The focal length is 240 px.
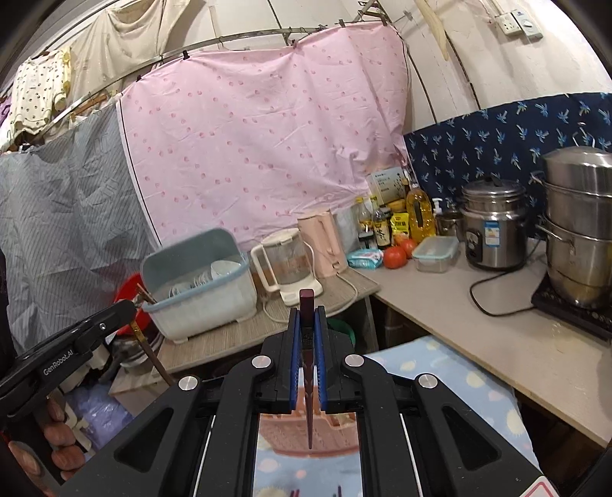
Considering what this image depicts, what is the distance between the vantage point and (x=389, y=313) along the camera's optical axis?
0.893m

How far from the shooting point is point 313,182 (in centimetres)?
101.0

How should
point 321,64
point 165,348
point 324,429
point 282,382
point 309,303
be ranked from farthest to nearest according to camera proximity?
point 321,64 → point 165,348 → point 324,429 → point 309,303 → point 282,382

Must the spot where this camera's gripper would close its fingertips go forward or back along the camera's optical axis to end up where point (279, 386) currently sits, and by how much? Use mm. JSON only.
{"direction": "back", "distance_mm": 62}

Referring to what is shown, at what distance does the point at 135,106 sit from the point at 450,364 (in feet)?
4.605

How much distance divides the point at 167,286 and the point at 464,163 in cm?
137.5

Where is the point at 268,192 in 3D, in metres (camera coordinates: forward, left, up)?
(0.959, 0.163, 0.273)

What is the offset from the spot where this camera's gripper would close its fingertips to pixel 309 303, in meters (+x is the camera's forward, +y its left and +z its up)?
(-0.013, 0.000, 0.014)

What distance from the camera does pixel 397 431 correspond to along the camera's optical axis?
0.139 feet

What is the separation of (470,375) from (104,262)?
133.2cm

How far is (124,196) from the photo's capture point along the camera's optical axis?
0.752m

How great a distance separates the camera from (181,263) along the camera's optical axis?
868 mm

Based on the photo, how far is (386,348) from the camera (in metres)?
0.950

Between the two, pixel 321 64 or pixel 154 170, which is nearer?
pixel 154 170

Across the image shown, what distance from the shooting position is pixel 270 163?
0.929 meters

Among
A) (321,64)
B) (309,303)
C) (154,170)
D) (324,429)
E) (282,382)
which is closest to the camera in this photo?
(282,382)

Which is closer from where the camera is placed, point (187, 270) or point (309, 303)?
point (309, 303)

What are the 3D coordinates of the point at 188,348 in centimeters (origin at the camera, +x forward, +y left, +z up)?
(68.8, 40.2, -30.6)

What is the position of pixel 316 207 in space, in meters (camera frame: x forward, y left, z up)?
(1.053, -0.037, 0.225)

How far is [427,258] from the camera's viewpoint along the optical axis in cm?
72.0

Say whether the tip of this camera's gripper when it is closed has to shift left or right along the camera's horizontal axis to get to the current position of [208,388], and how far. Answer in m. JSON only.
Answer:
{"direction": "left", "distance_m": 0.033}

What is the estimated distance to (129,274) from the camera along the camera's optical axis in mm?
880

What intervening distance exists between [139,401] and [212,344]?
0.483 metres

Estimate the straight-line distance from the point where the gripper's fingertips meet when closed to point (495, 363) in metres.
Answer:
0.458

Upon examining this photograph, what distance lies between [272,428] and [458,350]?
1.358 ft

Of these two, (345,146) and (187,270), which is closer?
(187,270)

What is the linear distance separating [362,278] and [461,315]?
1.267 ft
